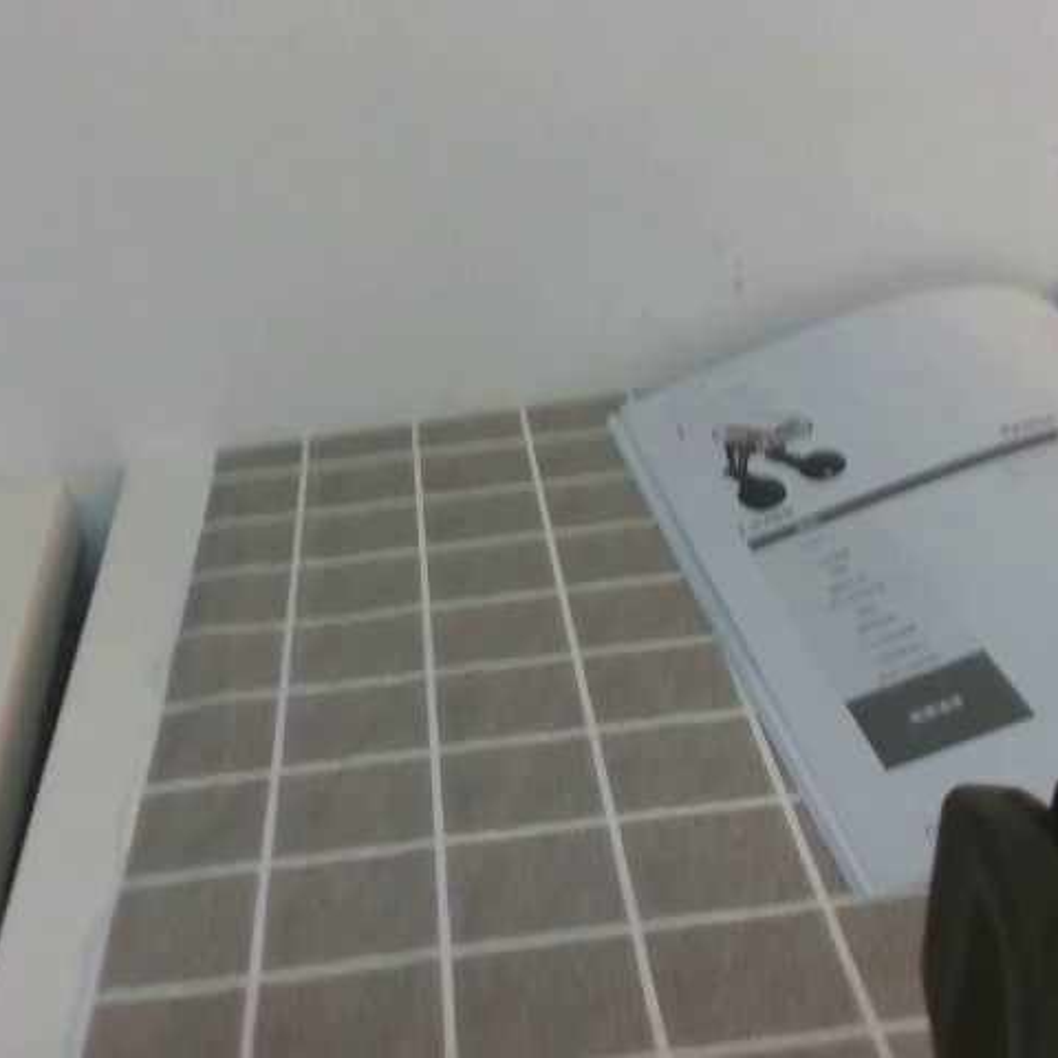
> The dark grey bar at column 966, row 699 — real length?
4.3 cm
